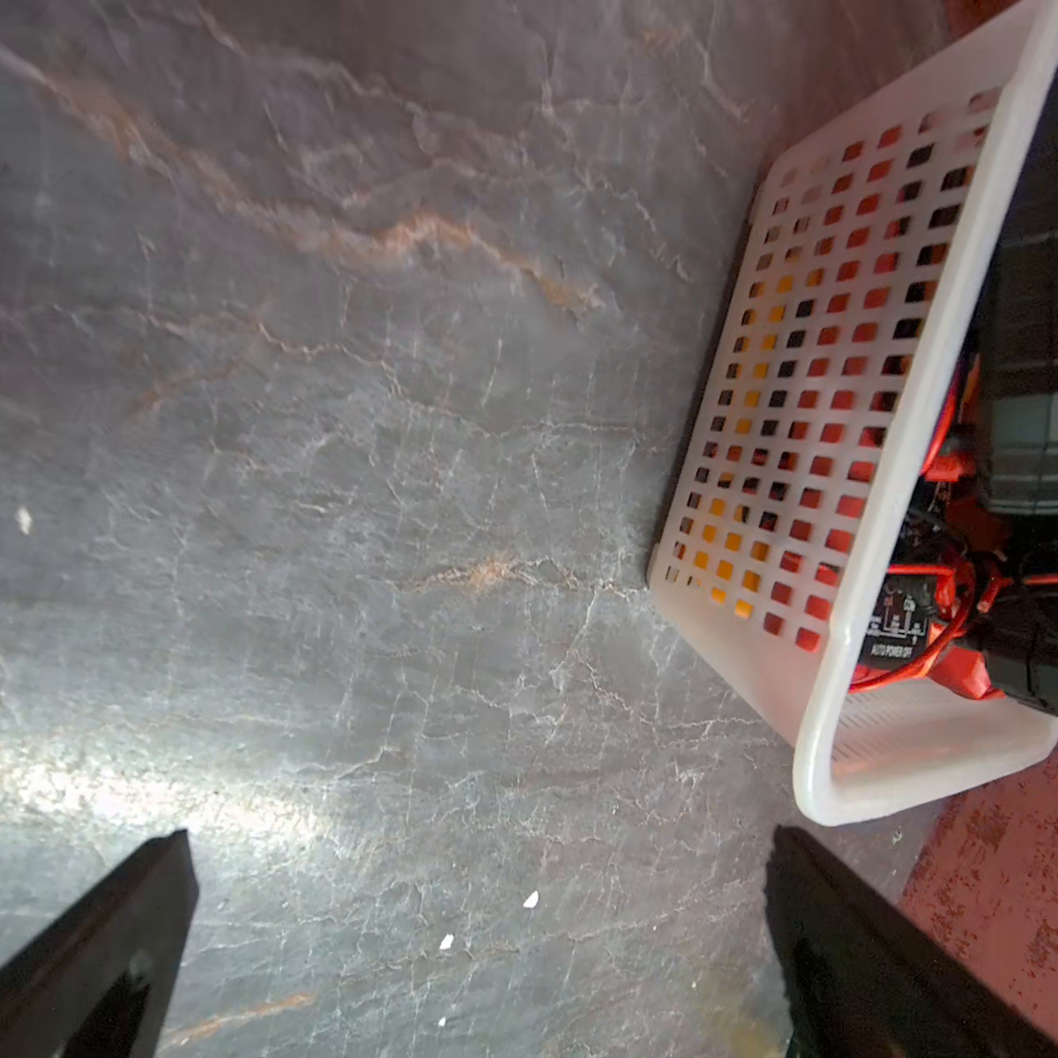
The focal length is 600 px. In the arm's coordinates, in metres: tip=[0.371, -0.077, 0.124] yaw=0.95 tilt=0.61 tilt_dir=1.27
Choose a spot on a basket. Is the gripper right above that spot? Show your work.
Basket: at (942, 363)
Where the gripper would land: (275, 607)
Offset right in the image ≈ 0.154 m
Offset up in the image ≈ 0.068 m
Image right, in the arm's axes = (cos(yaw), sin(yaw)) = (cos(0.95), sin(0.95)) = (0.582, 0.813)
Image up, in the arm's axes = (-sin(yaw), cos(yaw)) = (-0.813, 0.582)
Move = offset right * image right + offset up * image up = 0.154 * (0.582, 0.813) + 0.068 * (-0.813, 0.582) = (0.034, 0.165) m
Target = tip + move = (0.371, -0.077) + (0.034, 0.165) = (0.405, 0.088) m
Distance to move = sqrt(0.034^2 + 0.165^2) = 0.168 m
Lined up (within 0.02 m)? 0.168 >= 0.02, so no
